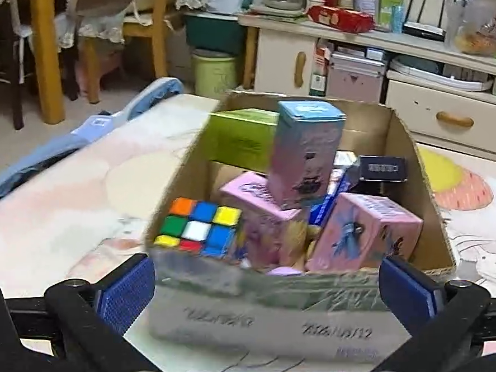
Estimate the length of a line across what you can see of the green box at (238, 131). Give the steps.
Real size ≈ 5.9 cm
Edge pixels: (232, 165), (243, 109)
Apparent size = √((243 - 232)² + (165 - 109)²) = 57 px
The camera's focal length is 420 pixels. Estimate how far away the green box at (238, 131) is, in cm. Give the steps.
Depth = focal length × real size / apparent size = 420 × 5.9 / 57 = 43.5 cm
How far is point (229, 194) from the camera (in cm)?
34.7
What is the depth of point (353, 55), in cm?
139.8
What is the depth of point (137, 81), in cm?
195.9
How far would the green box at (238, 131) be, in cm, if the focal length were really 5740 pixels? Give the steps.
Depth = focal length × real size / apparent size = 5740 × 5.9 / 57 = 594.1 cm
